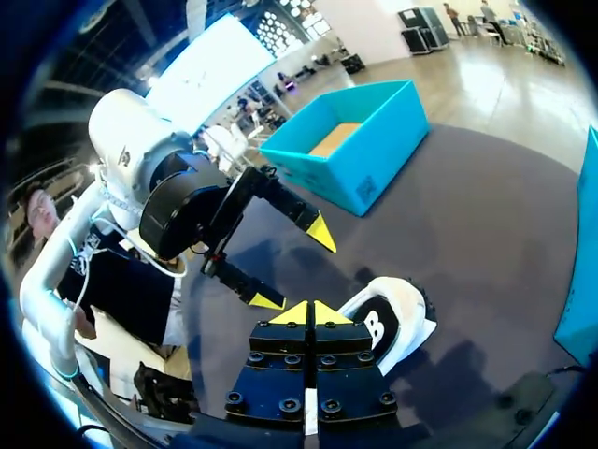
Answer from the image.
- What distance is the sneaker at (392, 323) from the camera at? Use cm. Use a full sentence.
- The sneaker at (392, 323) has a depth from the camera of 16.1 cm.
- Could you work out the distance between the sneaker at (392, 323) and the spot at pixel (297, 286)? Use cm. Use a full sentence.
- The spot at pixel (297, 286) lies at a distance from the sneaker at (392, 323) of about 23.1 cm.
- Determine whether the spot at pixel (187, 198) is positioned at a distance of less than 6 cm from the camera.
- nope
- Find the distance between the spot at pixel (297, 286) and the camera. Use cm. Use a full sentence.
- From the lens, the spot at pixel (297, 286) is about 36.7 cm away.
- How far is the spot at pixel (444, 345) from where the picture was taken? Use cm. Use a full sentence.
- The spot at pixel (444, 345) is at a depth of 17.3 cm.
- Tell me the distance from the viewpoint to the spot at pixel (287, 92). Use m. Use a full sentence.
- The spot at pixel (287, 92) appears at a camera distance of 5.417 m.
